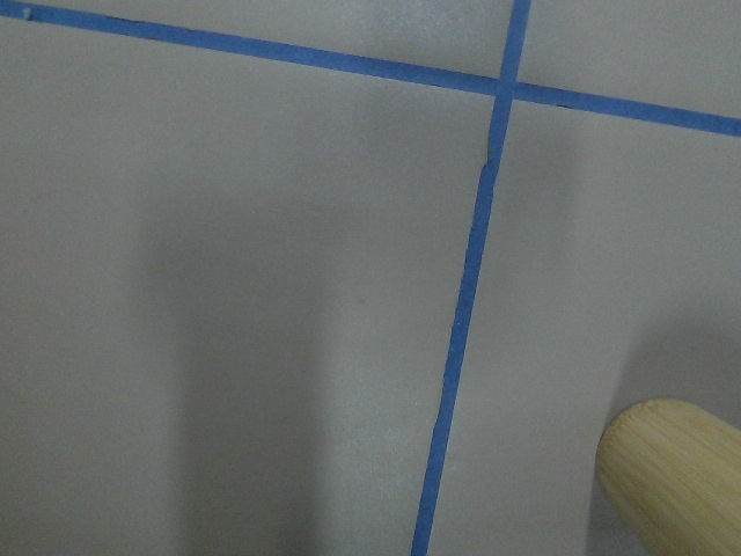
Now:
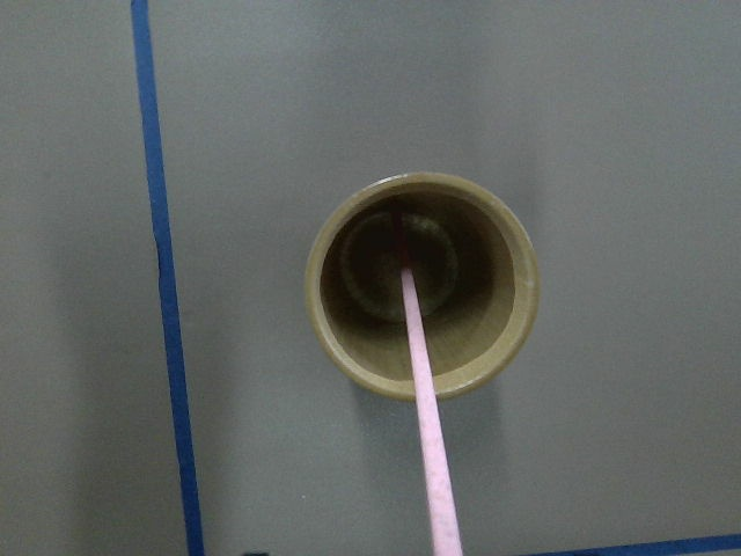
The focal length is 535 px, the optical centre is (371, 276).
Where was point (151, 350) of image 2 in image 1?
[410, 484]
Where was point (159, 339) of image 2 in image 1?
[420, 477]
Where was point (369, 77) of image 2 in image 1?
[686, 288]
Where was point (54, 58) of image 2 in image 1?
[399, 200]
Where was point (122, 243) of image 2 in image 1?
[412, 382]
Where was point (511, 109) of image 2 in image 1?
out of view
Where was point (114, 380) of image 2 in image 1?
[368, 503]
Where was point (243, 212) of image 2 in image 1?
[532, 382]
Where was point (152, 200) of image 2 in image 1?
[451, 350]
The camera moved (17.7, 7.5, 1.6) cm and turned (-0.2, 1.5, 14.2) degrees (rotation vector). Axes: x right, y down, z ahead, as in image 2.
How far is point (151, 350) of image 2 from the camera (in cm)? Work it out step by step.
Same point in image 1: (410, 484)
Lens distortion: small
With the camera's turn undone = (410, 484) rotated by (0.2, -1.5, -14.2) degrees = (445, 467)
Shift in x = 445 - 151 = 294 px
Pixels from centre = 445 - 371 = 74 px
Depth = (focal length * move right - pixels from centre * move ahead) / shift = (535 * 17.7 - 74 * 1.6) / 294 = (9469.5 - 118.4) / 294 = 9351.1 / 294 = 31.8 cm
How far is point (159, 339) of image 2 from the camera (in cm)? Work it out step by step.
Same point in image 1: (420, 477)
Lens distortion: small
With the camera's turn undone = (420, 477) rotated by (0.2, -1.5, -14.2) degrees = (453, 458)
Shift in x = 453 - 159 = 294 px
Pixels from centre = 453 - 371 = 82 px
Depth = (focal length * move right - pixels from centre * move ahead) / shift = (535 * 17.7 - 82 * 1.6) / 294 = (9469.5 - 131.2) / 294 = 9338.3 / 294 = 31.8 cm
